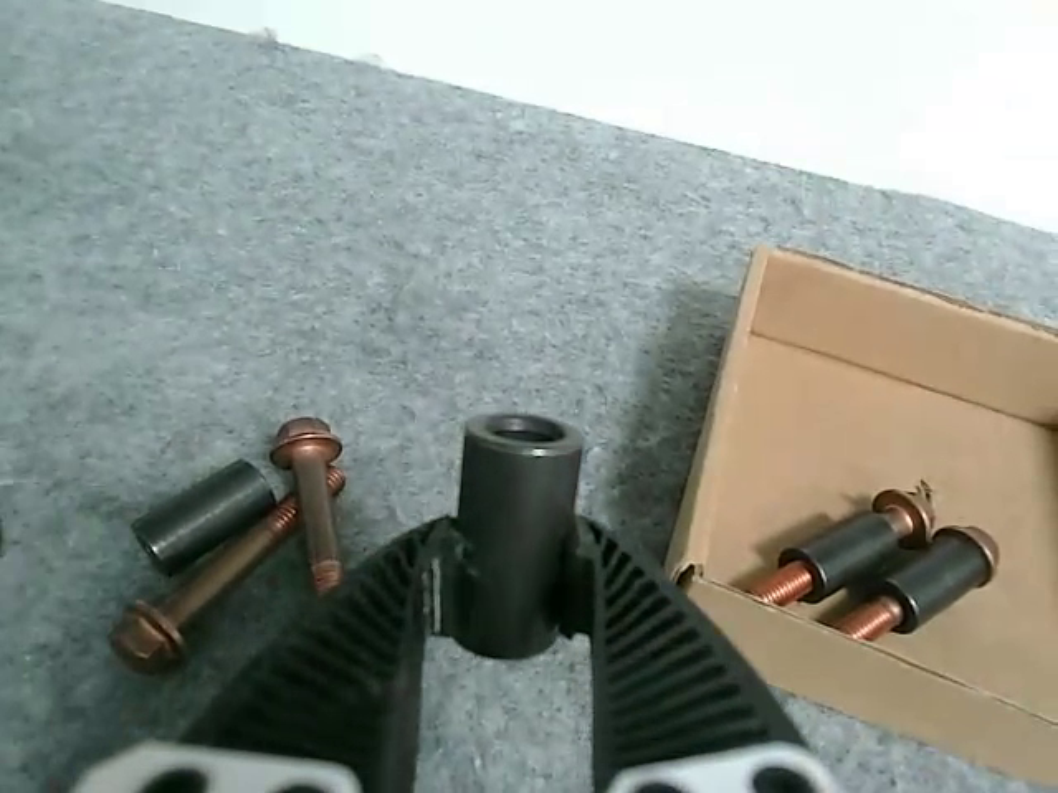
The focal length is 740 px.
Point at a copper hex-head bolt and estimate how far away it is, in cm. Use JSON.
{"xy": [820, 565], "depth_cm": 21.4}
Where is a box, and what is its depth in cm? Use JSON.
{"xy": [862, 387], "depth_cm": 29.6}
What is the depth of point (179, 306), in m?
0.272
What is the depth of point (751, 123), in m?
0.411
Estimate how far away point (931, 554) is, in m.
0.225
